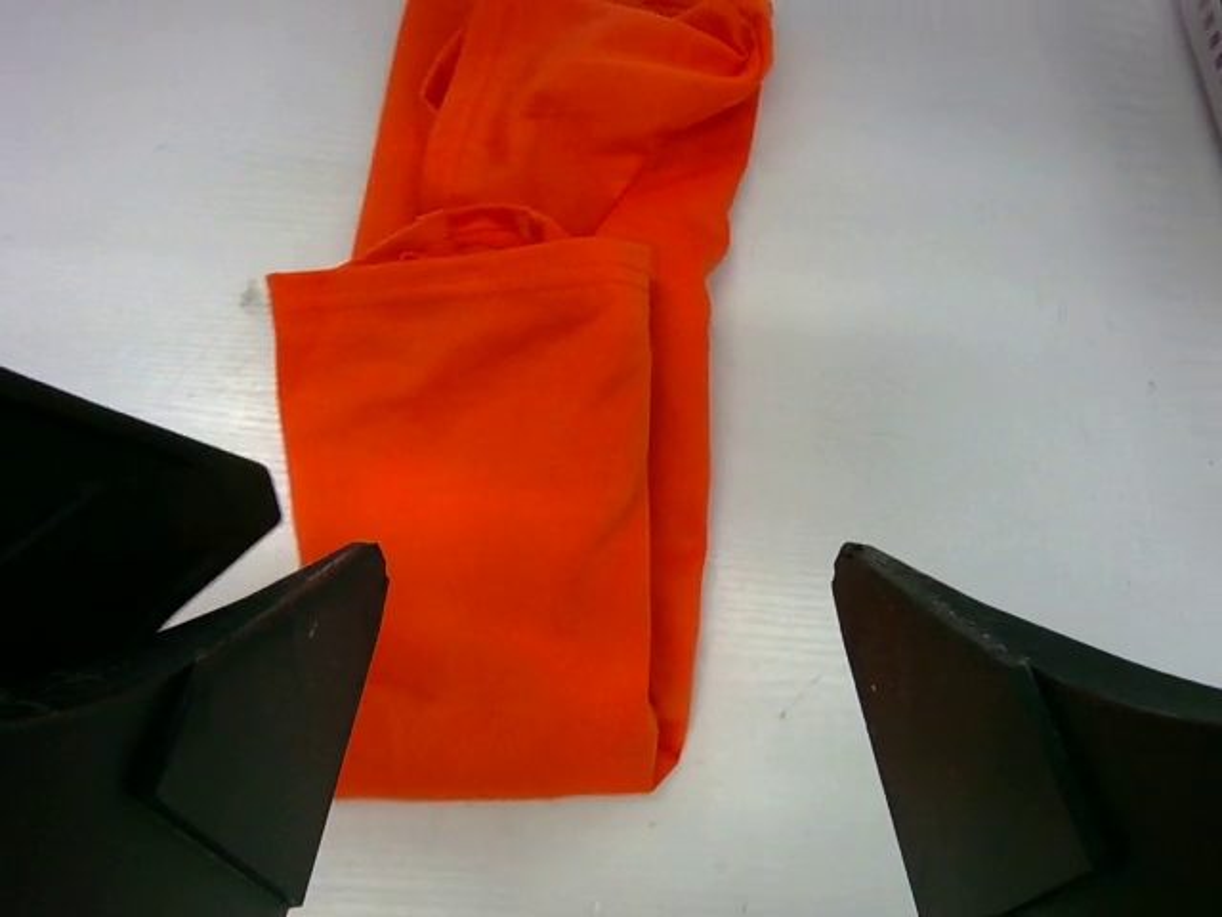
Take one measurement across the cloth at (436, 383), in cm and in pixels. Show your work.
True size ≈ 16.3 cm
Opposite edges: (276, 364), (707, 416)
Size in pixels = √((707 − 276)² + (416 − 364)²) = 434 px
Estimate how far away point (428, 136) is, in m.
0.312
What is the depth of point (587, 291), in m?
0.251
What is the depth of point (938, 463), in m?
0.311
